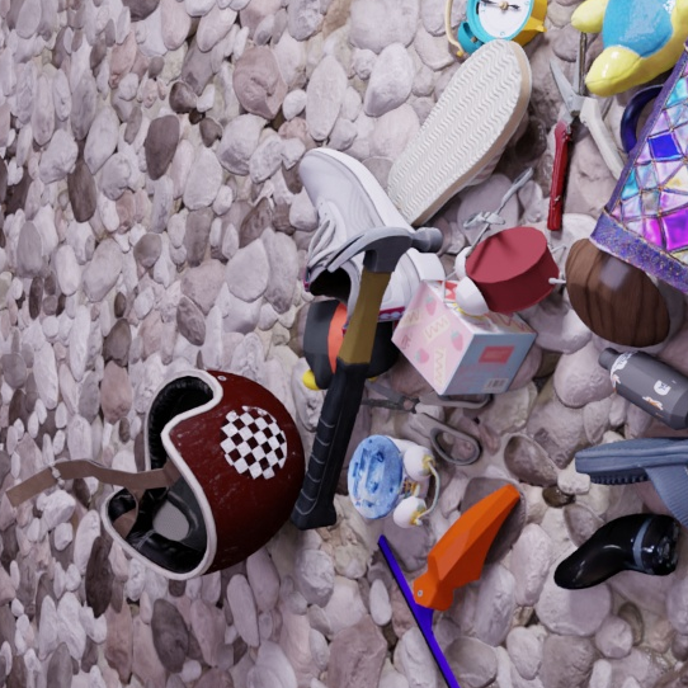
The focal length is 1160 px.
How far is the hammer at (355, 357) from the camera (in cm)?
114.4
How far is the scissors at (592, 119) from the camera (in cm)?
111.3
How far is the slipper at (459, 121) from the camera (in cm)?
122.0
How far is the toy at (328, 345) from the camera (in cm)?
128.2
